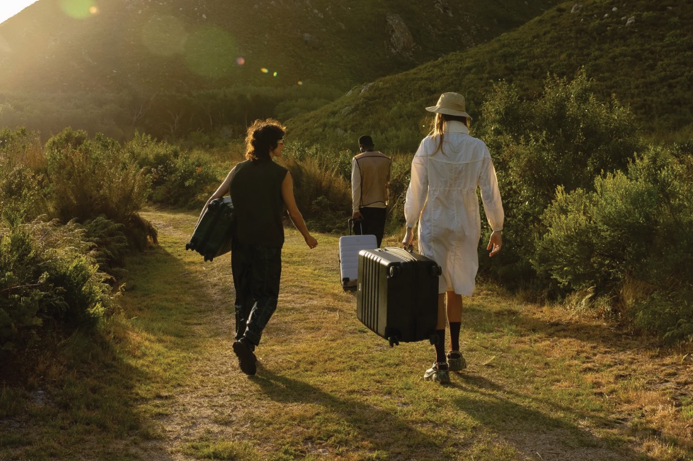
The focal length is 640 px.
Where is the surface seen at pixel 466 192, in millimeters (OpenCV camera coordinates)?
(918, -291, 4918)

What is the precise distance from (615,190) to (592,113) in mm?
2816

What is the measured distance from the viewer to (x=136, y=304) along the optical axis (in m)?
7.96

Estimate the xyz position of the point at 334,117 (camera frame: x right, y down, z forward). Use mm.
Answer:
(-666, -6370, 36281)

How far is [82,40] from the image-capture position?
60625 mm

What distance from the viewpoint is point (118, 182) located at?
11055mm

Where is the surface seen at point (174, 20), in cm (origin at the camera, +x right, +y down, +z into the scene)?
(-1745, -2127, 6525)

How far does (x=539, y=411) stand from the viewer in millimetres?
4719

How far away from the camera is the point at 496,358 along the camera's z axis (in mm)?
6168

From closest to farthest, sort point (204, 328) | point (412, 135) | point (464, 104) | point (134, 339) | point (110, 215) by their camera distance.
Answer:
point (464, 104), point (134, 339), point (204, 328), point (110, 215), point (412, 135)

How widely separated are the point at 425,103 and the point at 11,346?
1211 inches

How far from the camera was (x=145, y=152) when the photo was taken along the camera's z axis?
2156 cm

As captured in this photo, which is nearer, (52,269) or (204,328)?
(52,269)

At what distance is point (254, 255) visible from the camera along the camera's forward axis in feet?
17.8

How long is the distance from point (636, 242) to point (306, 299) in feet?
13.3

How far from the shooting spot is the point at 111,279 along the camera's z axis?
8.95 m

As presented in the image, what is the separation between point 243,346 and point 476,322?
3306mm

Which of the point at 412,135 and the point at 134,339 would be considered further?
the point at 412,135

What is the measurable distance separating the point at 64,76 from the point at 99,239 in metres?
51.2

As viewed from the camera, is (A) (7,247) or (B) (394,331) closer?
(B) (394,331)

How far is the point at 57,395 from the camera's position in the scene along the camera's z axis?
4551 millimetres

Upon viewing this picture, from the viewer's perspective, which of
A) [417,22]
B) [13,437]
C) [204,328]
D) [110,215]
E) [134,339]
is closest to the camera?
[13,437]

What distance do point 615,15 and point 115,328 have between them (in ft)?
124
